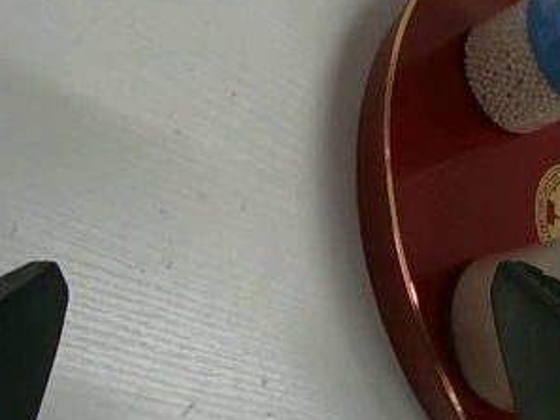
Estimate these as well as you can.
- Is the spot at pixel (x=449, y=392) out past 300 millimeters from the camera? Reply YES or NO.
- NO
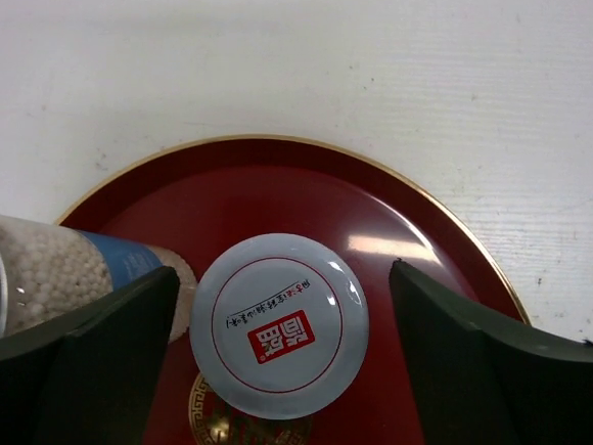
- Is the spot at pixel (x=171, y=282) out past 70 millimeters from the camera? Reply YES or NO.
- YES
